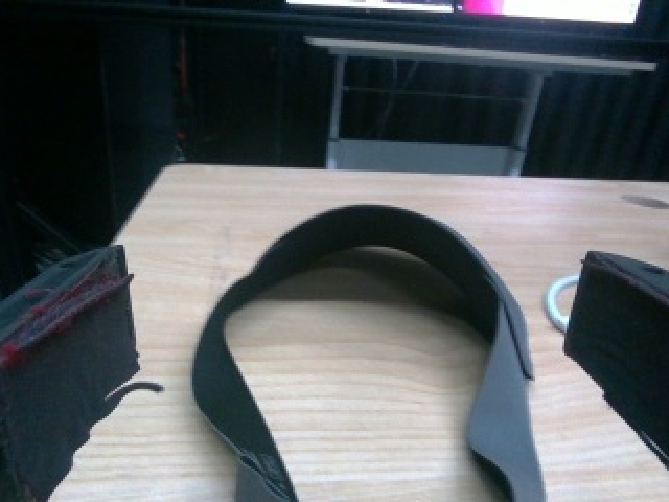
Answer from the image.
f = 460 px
**Question:** depth from camera for the spot at pixel (379,103)
**Answer:** Roughly 194.3 centimetres.

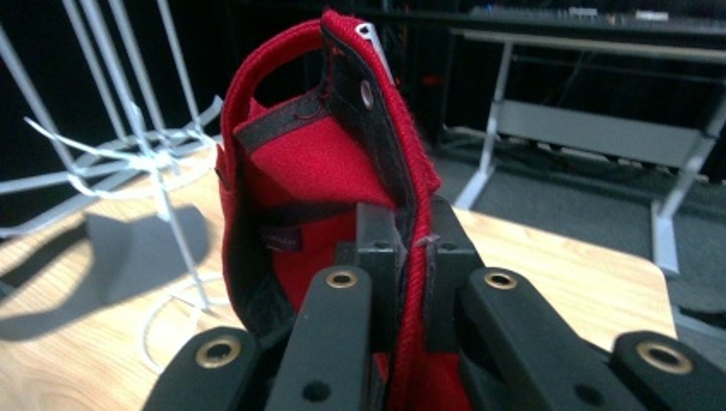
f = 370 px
**Question:** depth from camera for the spot at pixel (490,375)
**Answer:** Roughly 7.0 centimetres.

